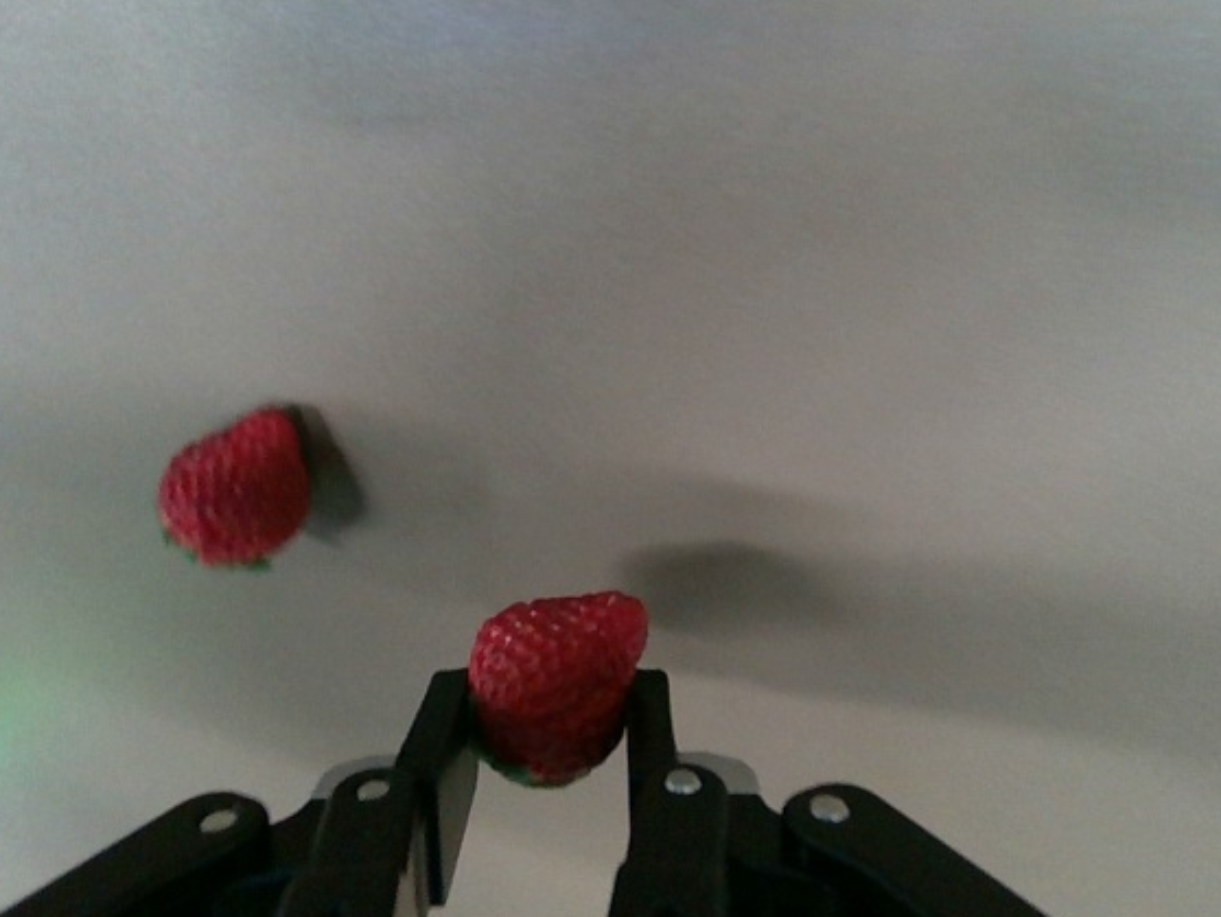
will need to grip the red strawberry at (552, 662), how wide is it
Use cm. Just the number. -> 2.7
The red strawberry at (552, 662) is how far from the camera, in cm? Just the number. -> 14.0
